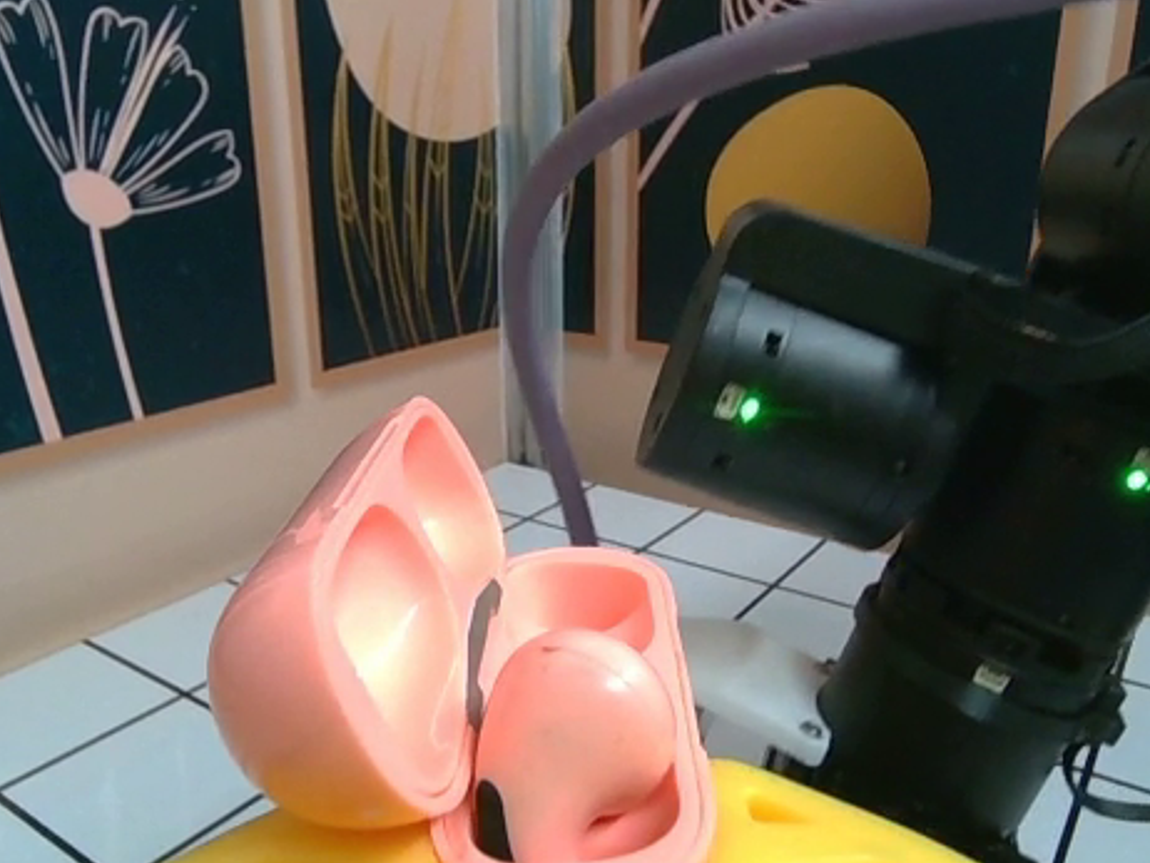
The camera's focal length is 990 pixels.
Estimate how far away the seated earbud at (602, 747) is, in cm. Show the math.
Physical span: about 1.5 cm
Edge pixels: (476, 747), (675, 747)
Apparent span = 675 - 476 = 199 px
Distance from the camera = focal length * physical span / apparent span = 990 * 1.5 / 199 = 7.5 cm
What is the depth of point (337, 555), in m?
0.072
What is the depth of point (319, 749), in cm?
6.4
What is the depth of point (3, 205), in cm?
52.6
